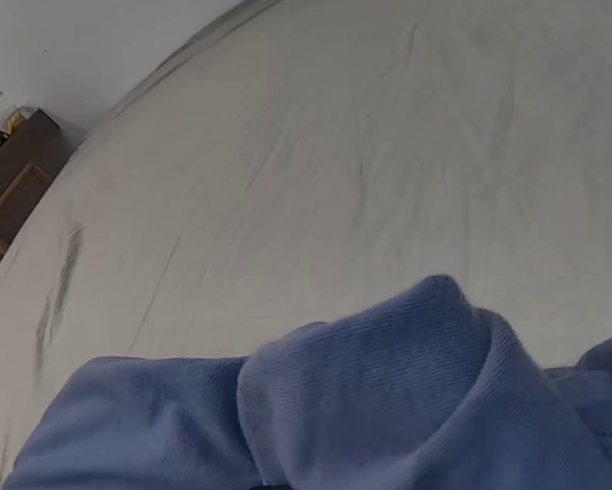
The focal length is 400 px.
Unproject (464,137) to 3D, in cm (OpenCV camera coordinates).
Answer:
(8.1, -5.8, 19.5)

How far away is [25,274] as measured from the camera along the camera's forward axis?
57.5 centimetres

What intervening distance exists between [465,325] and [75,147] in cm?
197.7

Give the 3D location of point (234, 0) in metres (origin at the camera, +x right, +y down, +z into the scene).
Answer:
(-0.222, -0.815, 1.176)

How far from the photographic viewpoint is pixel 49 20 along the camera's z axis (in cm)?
119.9

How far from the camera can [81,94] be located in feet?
4.754

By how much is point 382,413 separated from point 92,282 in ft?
1.109

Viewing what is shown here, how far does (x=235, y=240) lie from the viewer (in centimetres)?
24.3

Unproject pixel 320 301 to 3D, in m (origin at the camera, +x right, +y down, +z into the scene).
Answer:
(0.006, 0.024, 0.173)

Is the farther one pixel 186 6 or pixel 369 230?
pixel 186 6

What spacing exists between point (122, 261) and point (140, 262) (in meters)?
0.036

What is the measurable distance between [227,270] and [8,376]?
330mm

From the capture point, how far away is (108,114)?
141.5 cm

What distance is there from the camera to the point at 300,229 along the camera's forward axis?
214 millimetres

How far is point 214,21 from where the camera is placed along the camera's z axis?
3.959ft

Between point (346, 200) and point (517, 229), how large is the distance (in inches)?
3.61

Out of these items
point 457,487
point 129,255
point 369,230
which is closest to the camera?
point 457,487

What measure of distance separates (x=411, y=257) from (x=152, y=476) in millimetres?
129

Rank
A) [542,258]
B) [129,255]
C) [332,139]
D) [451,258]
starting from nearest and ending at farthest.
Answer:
1. [542,258]
2. [451,258]
3. [332,139]
4. [129,255]

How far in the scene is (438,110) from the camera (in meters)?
0.223

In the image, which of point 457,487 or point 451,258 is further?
point 451,258

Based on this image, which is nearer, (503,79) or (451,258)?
(451,258)

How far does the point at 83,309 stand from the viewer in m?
0.317
